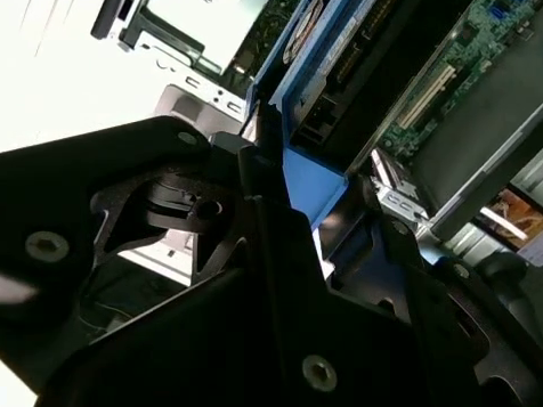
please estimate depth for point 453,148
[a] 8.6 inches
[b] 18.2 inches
[b]
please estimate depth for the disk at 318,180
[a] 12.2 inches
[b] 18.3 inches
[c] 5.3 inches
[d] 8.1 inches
[c]
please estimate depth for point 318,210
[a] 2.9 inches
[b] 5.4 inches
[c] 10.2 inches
[b]
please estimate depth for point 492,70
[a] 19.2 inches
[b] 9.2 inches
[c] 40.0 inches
[a]
